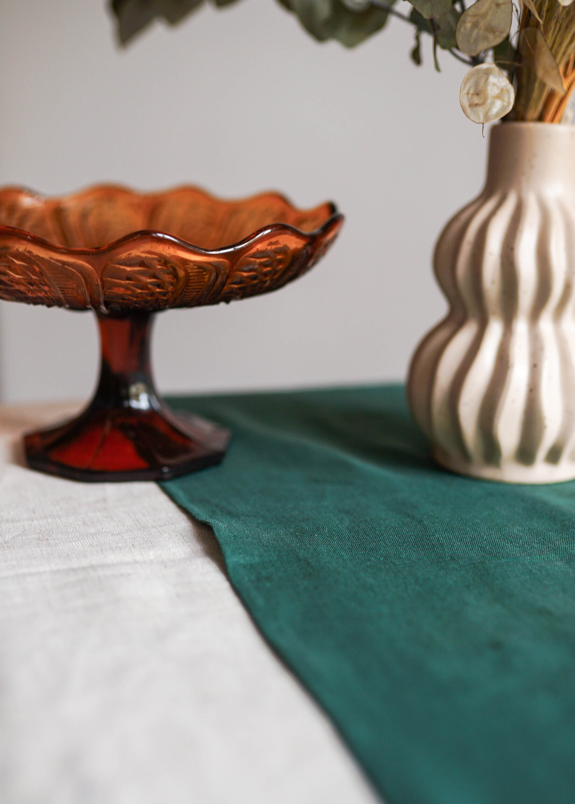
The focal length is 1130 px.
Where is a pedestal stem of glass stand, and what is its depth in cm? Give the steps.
Pixel: (125, 363)
Opposite edges: (124, 318), (126, 407)
Apparent size = √((126 - 124)² + (407 - 318)²) = 89 px
Real size ≈ 5.1 cm
Depth = focal length · real size / apparent size = 1130 · 5.1 / 89 = 64.8 cm
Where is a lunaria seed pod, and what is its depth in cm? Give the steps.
Pixel: (486, 94)
Opposite edges: (485, 64), (486, 122)
Apparent size = √((486 - 485)² + (122 - 64)²) = 58 px
Real size ≈ 2.7 cm
Depth = focal length · real size / apparent size = 1130 · 2.7 / 58 = 52.6 cm
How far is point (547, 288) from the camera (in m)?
0.572
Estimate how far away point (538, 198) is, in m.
0.577
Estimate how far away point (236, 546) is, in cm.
50.5
